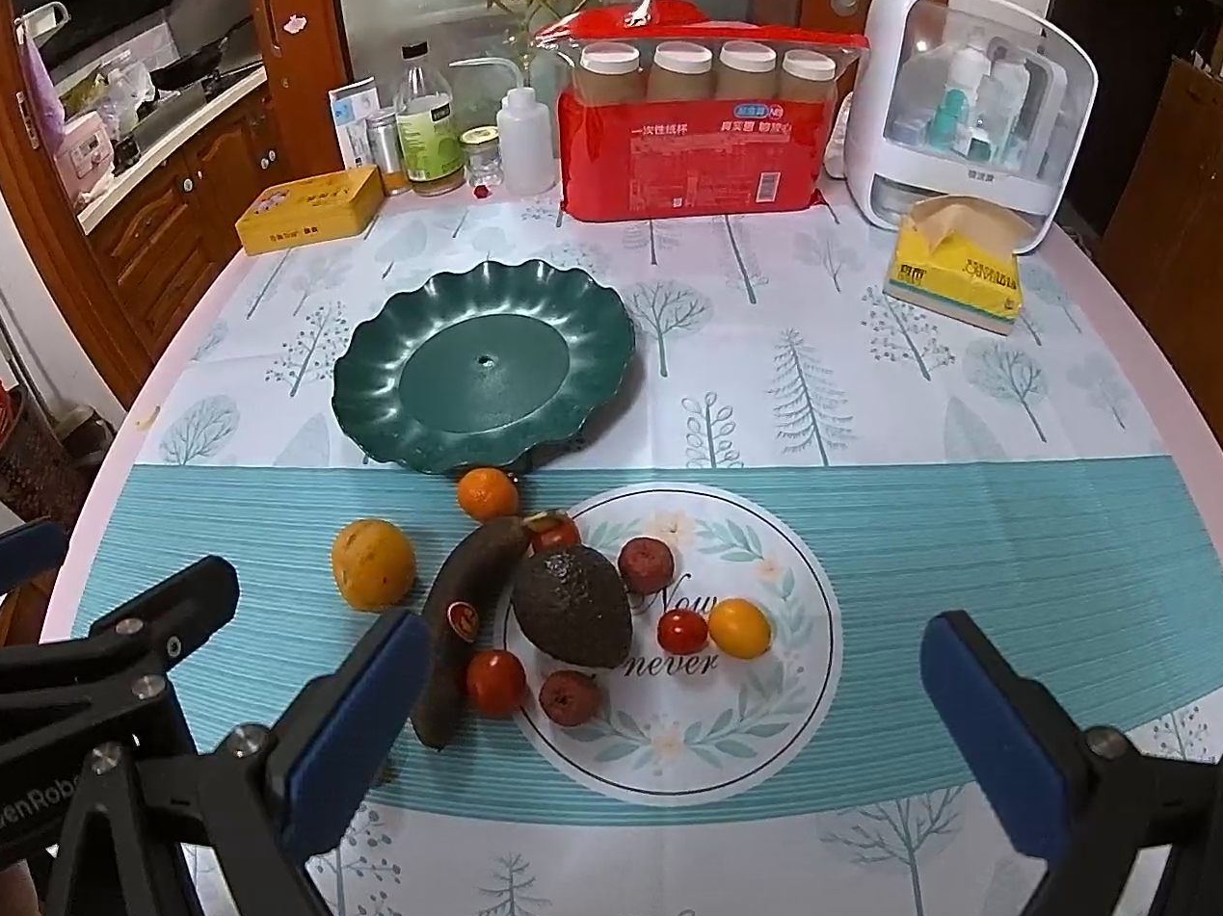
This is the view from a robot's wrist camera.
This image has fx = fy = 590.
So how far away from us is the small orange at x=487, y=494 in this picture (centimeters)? 34.2
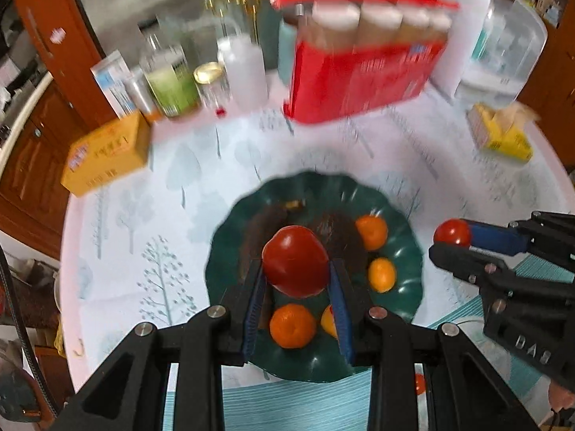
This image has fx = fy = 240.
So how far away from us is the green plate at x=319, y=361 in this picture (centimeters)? 21.3
